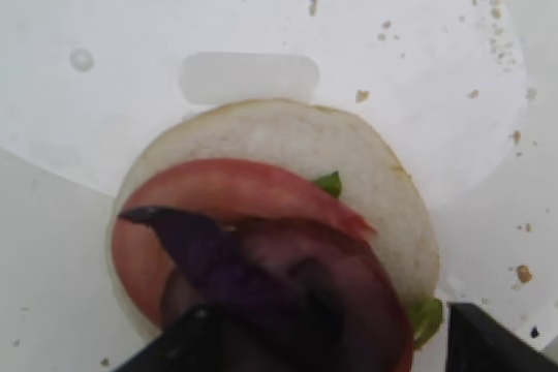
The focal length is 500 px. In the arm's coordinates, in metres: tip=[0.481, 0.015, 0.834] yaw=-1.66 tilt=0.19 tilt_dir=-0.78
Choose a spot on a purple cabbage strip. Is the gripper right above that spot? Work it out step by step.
Purple cabbage strip: pixel (233, 283)
Going straight down, the gripper lands at: (335, 339)
Offset right in the image ≈ -0.023 m
Offset up in the image ≈ 0.015 m
Image right, in the arm's axes = (cos(yaw), sin(yaw)) = (cos(-1.66), sin(-1.66)) = (-0.089, -0.996)
Image up, in the arm's axes = (-sin(yaw), cos(yaw)) = (0.996, -0.089)
Move = offset right × image right + offset up × image up = -0.023 × (-0.089, -0.996) + 0.015 × (0.996, -0.089) = (0.017, 0.022) m
New position = tip + move = (0.481, 0.015) + (0.017, 0.022) = (0.498, 0.037) m
Distance to move = √(0.017² + 0.022²) = 0.028 m
Lined up (within 0.02 m)? 0.028 ≥ 0.02, so no
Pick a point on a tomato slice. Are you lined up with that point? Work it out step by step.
Tomato slice: pixel (222, 196)
Going straight down, the gripper lands at: (335, 339)
Offset right in the image ≈ -0.026 m
Offset up in the image ≈ 0.033 m
Image right, in the arm's axes = (cos(yaw), sin(yaw)) = (cos(-1.66), sin(-1.66)) = (-0.089, -0.996)
Image up, in the arm's axes = (-sin(yaw), cos(yaw)) = (0.996, -0.089)
Move = offset right × image right + offset up × image up = -0.026 × (-0.089, -0.996) + 0.033 × (0.996, -0.089) = (0.035, 0.023) m
New position = tip + move = (0.481, 0.015) + (0.035, 0.023) = (0.516, 0.038) m
Distance to move = √(0.035² + 0.023²) = 0.042 m
Lined up (within 0.02 m)? 0.042 ≥ 0.02, so no
